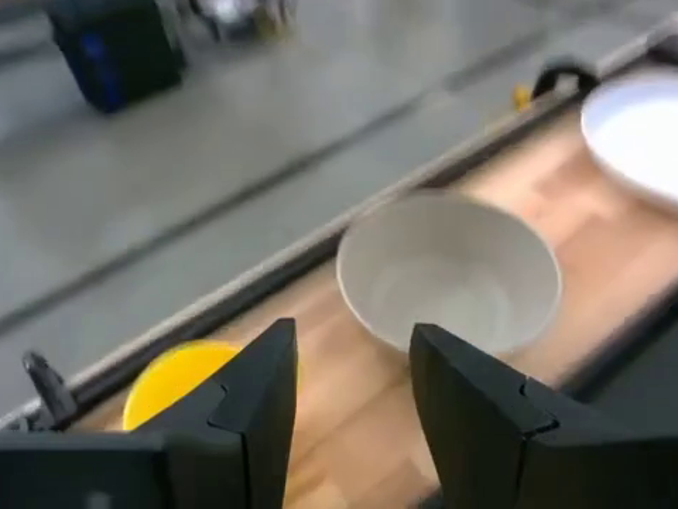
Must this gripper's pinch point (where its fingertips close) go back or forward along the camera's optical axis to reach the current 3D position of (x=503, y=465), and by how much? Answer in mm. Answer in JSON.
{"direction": "back", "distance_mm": 45}

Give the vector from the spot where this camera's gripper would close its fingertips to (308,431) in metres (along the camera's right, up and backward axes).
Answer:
(-0.026, -0.112, -0.227)

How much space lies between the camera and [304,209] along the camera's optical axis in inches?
73.89

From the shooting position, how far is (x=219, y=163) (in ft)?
7.033

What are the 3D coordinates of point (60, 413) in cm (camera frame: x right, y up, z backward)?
(-22.2, -12.7, -34.8)

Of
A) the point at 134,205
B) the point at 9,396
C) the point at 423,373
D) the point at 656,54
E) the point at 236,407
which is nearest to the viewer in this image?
the point at 236,407

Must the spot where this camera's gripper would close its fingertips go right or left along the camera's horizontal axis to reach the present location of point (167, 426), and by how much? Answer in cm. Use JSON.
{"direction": "left", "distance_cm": 2.6}

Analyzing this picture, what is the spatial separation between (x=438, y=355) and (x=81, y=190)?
7.890 feet

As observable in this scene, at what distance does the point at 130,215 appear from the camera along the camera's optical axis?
77.11 inches

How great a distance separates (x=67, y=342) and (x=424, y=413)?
5.805ft

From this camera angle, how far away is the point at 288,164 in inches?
82.05

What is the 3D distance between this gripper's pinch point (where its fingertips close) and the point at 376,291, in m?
0.288

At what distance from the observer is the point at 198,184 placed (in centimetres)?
205.4

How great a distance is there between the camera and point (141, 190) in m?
2.069

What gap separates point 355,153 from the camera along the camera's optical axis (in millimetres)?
2095

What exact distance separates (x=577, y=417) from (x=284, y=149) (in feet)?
7.161

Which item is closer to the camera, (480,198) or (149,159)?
(480,198)

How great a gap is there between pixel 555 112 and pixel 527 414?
1.856ft

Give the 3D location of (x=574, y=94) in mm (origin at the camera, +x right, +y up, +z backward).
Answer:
(282, 193, -564)

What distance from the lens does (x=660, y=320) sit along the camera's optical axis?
13.72 inches

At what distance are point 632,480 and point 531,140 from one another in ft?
1.763

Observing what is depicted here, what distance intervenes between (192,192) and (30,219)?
770 mm

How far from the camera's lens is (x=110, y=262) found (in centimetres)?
178.8

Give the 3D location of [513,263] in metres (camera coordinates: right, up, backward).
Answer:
(0.142, -0.008, -0.383)

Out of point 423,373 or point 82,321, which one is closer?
point 423,373

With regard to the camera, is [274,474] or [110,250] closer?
[274,474]

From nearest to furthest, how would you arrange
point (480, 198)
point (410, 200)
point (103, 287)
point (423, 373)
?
point (423, 373)
point (410, 200)
point (480, 198)
point (103, 287)
